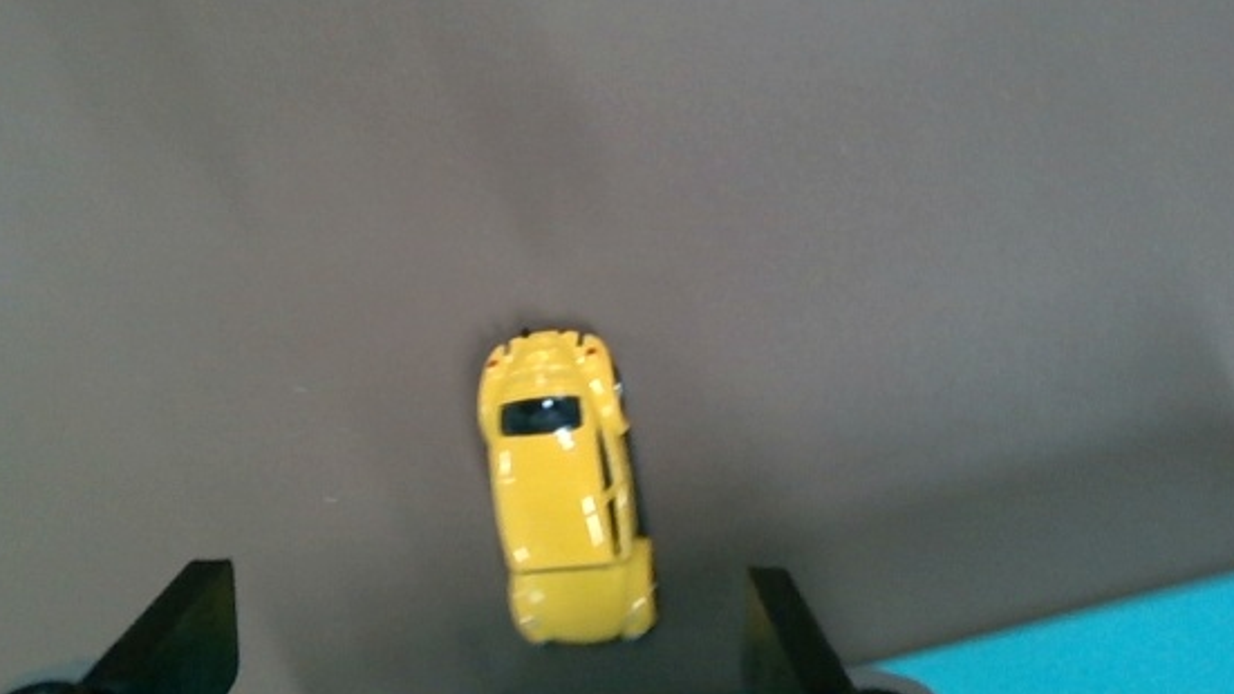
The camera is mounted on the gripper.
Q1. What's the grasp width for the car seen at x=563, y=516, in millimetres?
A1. About 44 mm across.

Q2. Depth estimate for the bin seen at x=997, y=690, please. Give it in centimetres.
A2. It's about 24.6 cm away.

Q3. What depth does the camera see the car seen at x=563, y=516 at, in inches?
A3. Approximately 10.4 in.

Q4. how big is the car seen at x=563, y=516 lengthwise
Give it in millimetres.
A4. close to 102 mm

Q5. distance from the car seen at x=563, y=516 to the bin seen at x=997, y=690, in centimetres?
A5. 13.4 cm or so.

